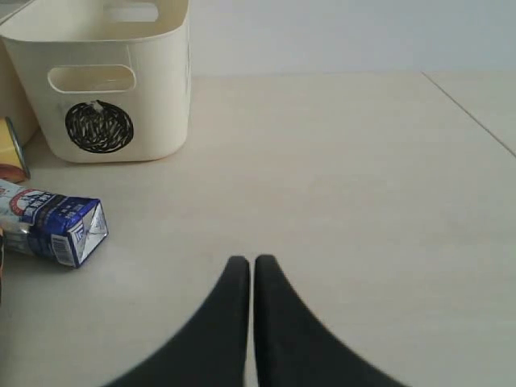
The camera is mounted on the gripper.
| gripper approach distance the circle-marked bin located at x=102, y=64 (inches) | 12 |
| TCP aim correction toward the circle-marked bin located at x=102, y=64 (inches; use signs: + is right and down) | (-6, -2) |
